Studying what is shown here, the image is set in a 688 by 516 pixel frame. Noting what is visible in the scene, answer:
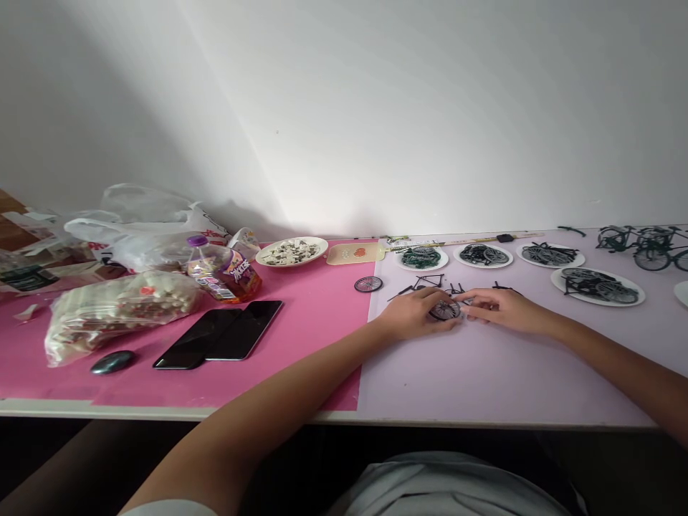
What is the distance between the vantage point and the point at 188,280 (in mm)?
598

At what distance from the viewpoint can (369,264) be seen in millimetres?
626

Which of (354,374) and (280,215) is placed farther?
(280,215)

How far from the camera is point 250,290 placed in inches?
22.38

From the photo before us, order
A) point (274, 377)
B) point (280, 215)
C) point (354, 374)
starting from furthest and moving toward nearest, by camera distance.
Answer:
point (280, 215)
point (354, 374)
point (274, 377)

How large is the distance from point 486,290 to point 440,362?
169 millimetres

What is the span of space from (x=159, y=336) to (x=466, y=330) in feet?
1.95

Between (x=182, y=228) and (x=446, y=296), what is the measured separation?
2.329 ft

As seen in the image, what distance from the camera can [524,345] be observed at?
0.29 meters

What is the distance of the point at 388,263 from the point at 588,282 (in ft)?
1.47

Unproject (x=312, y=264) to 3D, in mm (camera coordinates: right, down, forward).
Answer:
(-85, 25, 687)

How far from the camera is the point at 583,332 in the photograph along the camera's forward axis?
243mm

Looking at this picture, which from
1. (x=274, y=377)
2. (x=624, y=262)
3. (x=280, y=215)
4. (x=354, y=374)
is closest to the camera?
(x=274, y=377)

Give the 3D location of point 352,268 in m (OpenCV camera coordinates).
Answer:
(0.029, 0.039, 0.624)

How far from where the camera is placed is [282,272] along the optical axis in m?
0.67

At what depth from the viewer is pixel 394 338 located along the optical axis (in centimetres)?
35.2

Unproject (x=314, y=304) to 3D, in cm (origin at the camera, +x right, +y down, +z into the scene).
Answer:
(-5.9, 13.6, 51.1)

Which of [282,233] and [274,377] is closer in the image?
[274,377]

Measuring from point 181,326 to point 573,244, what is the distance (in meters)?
1.00

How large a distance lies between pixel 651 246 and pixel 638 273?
0.09 metres

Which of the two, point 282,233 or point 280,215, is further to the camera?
point 282,233

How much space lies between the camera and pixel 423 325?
356 mm

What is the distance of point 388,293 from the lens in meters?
0.49
